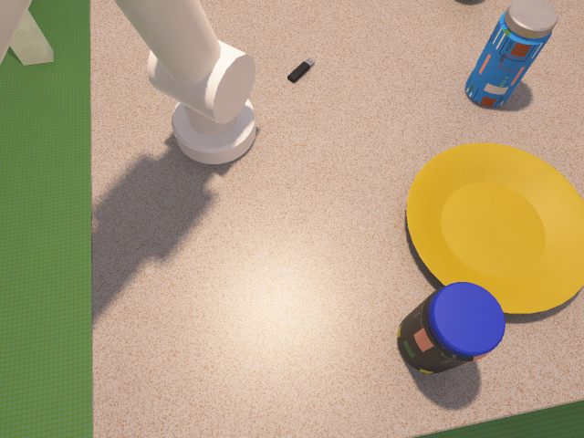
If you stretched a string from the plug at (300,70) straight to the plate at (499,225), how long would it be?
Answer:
~34.5 cm
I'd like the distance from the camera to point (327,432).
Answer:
~45.9 cm
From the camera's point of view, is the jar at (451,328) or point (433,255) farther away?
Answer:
point (433,255)
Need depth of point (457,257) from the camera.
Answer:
~53.7 cm
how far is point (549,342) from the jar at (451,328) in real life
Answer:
~20.0 cm
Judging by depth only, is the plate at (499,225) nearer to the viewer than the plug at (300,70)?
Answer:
yes
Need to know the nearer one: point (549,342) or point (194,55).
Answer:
point (194,55)
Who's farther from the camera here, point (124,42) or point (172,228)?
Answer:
point (124,42)
